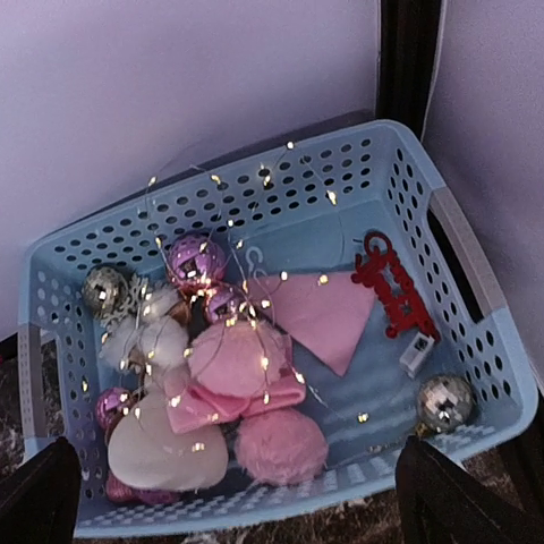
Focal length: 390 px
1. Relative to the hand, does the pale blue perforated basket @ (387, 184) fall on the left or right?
Right
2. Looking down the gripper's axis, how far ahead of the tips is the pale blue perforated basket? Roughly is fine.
9 inches
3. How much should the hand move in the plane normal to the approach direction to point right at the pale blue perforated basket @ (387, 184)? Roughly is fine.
Right: 4 inches, up: 1 inch
